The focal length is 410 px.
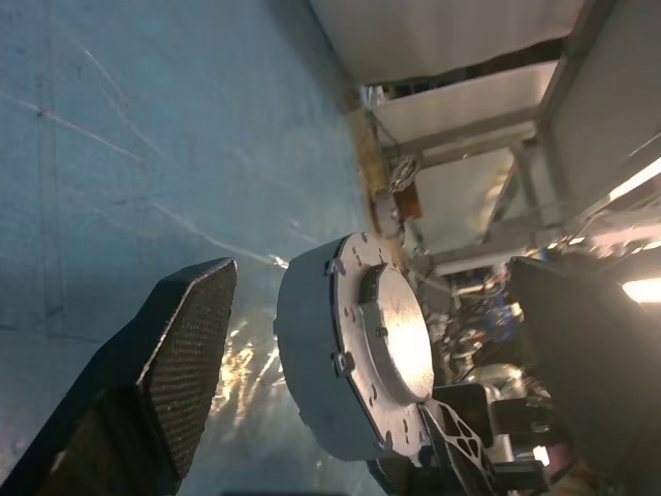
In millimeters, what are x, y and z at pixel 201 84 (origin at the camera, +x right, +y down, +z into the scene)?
(-74, -95, 234)

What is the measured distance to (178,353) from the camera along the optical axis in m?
0.07

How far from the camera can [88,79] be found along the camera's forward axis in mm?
149

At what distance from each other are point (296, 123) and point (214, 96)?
17.3 cm

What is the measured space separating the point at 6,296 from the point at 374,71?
2.717 feet

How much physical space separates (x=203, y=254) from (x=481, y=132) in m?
1.01

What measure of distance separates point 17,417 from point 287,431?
6.08 inches

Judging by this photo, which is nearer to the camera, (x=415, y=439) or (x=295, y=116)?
(x=415, y=439)

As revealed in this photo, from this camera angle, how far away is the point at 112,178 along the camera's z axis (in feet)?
0.49

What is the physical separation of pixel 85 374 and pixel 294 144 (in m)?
0.35

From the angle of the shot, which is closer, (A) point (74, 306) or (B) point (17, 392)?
(B) point (17, 392)

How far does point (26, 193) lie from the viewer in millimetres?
115

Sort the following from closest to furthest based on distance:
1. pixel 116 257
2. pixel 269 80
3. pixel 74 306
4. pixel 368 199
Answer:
pixel 74 306, pixel 116 257, pixel 269 80, pixel 368 199

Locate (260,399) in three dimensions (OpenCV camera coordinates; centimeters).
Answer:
(-3.6, 7.9, 21.1)

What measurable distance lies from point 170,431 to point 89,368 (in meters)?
0.02

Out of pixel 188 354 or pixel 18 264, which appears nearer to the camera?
pixel 188 354

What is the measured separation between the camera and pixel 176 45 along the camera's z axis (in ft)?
0.71

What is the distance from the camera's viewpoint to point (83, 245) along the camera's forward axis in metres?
0.13

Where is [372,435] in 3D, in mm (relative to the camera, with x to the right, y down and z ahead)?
(12, 53, 114)

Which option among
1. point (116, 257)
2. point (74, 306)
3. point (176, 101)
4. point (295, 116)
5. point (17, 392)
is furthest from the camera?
point (295, 116)

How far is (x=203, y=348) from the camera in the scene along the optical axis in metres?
0.08

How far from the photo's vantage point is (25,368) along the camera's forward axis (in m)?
0.10

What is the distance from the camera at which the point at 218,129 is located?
0.797 feet
